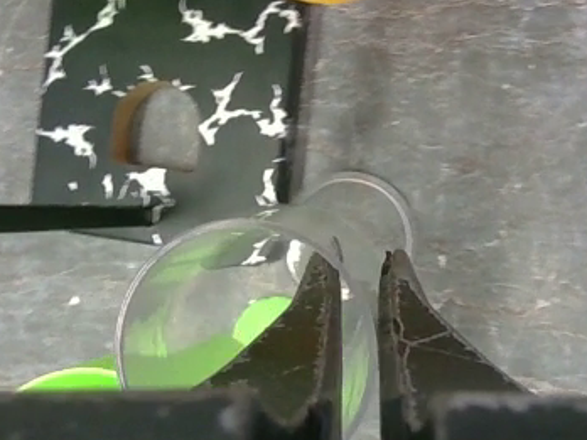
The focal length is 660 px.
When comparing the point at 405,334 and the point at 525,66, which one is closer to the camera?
the point at 405,334

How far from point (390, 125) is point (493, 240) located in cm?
7.8

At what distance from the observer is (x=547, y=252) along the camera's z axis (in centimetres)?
31.2

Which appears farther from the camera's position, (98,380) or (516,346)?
(516,346)

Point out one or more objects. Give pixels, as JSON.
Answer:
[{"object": "clear wine glass", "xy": [230, 297]}]

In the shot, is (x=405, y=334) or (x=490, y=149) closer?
(x=405, y=334)

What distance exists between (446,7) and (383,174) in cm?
9.0

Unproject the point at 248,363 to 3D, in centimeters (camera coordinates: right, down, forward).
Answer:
(-0.6, 1.9, 8.7)

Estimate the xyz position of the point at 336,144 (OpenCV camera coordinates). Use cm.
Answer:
(2.3, -3.9, 34.0)

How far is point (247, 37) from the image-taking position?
1.088 ft

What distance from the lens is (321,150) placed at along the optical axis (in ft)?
1.12

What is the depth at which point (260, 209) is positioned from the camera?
13.15 inches

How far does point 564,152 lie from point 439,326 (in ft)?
0.79

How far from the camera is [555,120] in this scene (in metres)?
0.31

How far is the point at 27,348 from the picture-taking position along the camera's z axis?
39.9 centimetres

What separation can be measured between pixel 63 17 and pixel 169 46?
64 mm

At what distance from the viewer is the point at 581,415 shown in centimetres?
3.2

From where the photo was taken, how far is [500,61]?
1.030ft
